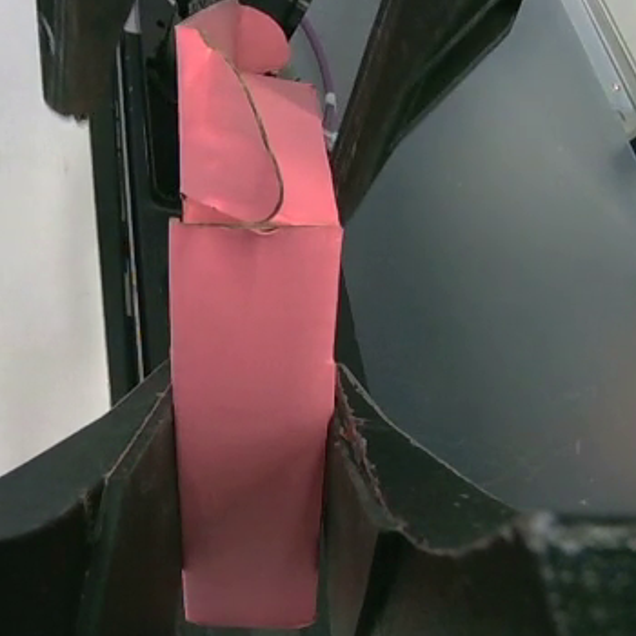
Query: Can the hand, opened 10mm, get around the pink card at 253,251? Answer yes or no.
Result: No
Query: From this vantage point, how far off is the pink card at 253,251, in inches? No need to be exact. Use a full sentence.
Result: Relative to the camera, the pink card at 253,251 sits at a depth of 4in.
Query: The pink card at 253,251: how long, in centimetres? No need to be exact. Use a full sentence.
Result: Tip to tip, the pink card at 253,251 measures about 11cm.
